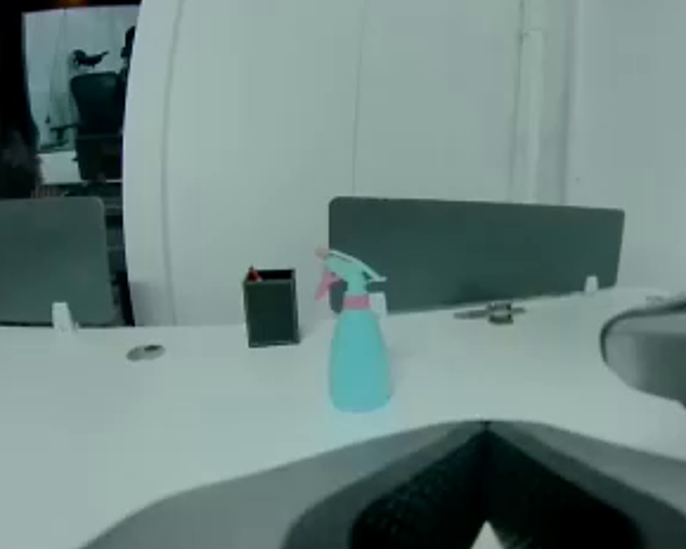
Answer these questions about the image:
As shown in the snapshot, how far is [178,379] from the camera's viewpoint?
1.766 feet

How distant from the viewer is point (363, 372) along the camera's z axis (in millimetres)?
437

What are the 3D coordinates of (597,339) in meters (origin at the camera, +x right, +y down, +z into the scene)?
(0.470, 0.138, 0.558)

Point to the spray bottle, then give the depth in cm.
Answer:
(358, 351), 43.3 cm

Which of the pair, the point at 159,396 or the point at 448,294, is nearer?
the point at 159,396

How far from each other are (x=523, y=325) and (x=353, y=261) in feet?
1.418

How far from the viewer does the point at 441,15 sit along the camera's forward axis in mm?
838

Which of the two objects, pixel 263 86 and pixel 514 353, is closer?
pixel 514 353

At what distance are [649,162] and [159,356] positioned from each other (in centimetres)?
123.9

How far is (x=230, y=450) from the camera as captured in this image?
397 millimetres

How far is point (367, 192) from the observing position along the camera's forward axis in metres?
0.932

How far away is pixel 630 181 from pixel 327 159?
2.876ft

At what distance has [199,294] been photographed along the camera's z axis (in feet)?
3.006

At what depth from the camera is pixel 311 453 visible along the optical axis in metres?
0.387

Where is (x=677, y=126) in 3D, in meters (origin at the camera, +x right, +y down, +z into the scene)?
(0.867, -0.403, 0.619)

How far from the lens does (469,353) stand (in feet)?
1.877

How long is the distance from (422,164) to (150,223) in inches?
27.18

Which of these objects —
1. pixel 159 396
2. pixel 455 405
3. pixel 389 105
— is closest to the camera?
pixel 455 405
